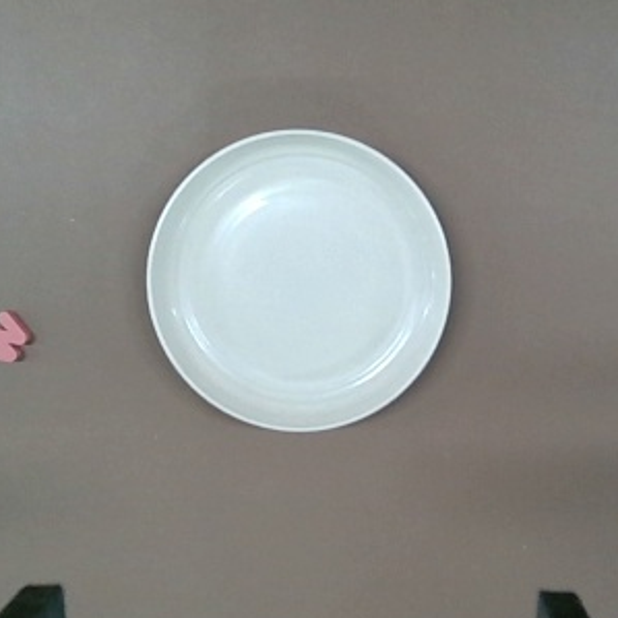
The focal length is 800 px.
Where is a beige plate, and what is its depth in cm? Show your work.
Pixel: (298, 282)
Edge pixels: (147, 281), (451, 281)
Apparent size = 451 - 147 = 304 px
Physical size ~ 19.8 cm
Distance from the camera = focal length * physical size / apparent size = 800 * 19.8 / 304 = 52.1 cm
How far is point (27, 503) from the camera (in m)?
0.568
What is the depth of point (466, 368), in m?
0.556
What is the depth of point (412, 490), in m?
0.569
